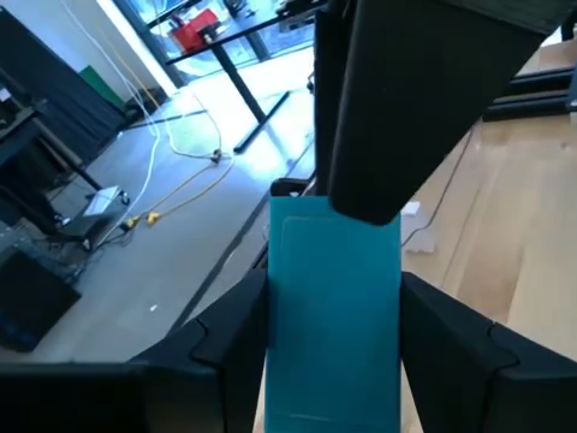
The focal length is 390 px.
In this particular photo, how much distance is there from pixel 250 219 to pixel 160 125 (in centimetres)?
290.2

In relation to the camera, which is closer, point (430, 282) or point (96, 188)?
point (430, 282)

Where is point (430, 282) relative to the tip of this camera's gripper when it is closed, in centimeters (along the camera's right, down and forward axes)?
(13.4, 4.7, 28.5)

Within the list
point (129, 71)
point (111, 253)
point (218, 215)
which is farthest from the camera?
point (129, 71)

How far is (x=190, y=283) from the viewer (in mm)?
2136

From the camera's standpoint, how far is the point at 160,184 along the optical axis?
3.349 meters

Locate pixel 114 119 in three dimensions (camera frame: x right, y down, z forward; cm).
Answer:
(-220.3, -122.6, 495.1)

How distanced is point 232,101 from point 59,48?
90.16 inches

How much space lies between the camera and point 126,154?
4476mm

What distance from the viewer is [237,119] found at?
352.0 centimetres

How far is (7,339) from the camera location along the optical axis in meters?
2.325

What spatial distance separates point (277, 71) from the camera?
3849 mm

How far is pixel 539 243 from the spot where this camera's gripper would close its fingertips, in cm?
34.3

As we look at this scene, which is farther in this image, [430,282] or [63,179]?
[63,179]

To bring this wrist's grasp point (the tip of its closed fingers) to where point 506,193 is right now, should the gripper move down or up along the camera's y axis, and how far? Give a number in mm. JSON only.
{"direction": "up", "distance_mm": 46}

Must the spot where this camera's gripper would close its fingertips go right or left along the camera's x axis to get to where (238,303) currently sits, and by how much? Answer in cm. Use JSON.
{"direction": "left", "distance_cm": 2.2}

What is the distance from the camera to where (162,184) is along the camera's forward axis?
3320 mm

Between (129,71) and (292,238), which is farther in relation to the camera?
(129,71)

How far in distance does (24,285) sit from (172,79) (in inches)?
134.26

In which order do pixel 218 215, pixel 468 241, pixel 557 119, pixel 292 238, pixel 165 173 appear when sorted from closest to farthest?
pixel 292 238, pixel 468 241, pixel 557 119, pixel 218 215, pixel 165 173

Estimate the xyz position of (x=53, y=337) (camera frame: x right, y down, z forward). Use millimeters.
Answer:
(-1474, 759, 2430)

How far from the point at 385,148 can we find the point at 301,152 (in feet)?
8.306

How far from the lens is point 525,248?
0.369m

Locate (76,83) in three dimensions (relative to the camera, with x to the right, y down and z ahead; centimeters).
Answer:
(-251.5, -157.3, 462.3)

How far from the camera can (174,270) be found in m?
2.301

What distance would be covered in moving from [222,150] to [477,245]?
2939mm
